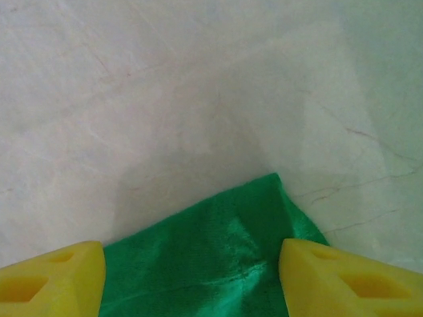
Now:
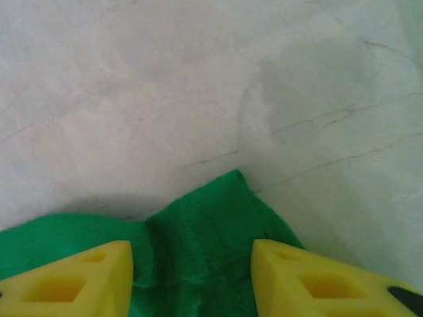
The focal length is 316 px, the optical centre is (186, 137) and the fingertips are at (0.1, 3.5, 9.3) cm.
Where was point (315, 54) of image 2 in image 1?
[305, 136]
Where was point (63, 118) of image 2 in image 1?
[48, 184]
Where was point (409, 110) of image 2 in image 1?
[386, 190]
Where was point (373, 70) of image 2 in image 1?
[356, 154]
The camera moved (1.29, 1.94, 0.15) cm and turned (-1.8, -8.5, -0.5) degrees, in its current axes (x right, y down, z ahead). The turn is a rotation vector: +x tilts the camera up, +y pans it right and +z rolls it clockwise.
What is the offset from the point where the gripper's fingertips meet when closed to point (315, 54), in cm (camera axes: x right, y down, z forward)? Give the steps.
Match in image 1: (305, 136)
Lens distortion: small
Without the rotation = (305, 136) rotated by (1.8, 8.5, 0.5) degrees = (362, 127)
Parallax in y = 127 - 54 = 73 px
Pixels from centre = 127 - 137 = -10 px
Depth = (focal length * move down - pixels from centre * move ahead) / parallax = (316 * 1.94 - (-10) * 0.15) / 73 = (613.04 - (-1.5)) / 73 = 614.54 / 73 = 8.4 cm
Right of the camera = (x - centre x) * depth / focal length = (315 - 186) * 8.4 / 316 = 3.4 cm
Down from the camera = (y - centre y) * depth / focal length = (54 - 137) * 8.4 / 316 = -2.2 cm
From the fingertips = (right, down, depth) - fingertips = (3.4, -2.2, 8.4) - (0.1, 3.5, 9.3) = (3.3, -5.7, -0.9) cm
Between the fingers? no
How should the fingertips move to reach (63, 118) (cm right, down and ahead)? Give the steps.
Match in image 1: (48, 184)
Lens distortion: small
Without the rotation = (48, 184) rotated by (1.8, 8.5, 0.5) degrees = (101, 171)
Parallax in y = 171 - 118 = 53 px
Pixels from centre = 171 - 137 = 34 px
Depth = (focal length * move down - pixels from centre * move ahead) / parallax = (316 * 1.94 - 34 * 0.15) / 53 = (613.04 - 5.1) / 53 = 607.94 / 53 = 11.5 cm
Right of the camera = (x - centre x) * depth / focal length = (63 - 186) * 11.5 / 316 = -4.5 cm
Down from the camera = (y - centre y) * depth / focal length = (118 - 137) * 11.5 / 316 = -0.7 cm
From the fingertips = (right, down, depth) - fingertips = (-4.5, -0.7, 11.5) - (0.1, 3.5, 9.3) = (-4.6, -4.2, 2.2) cm
Between the fingers? no
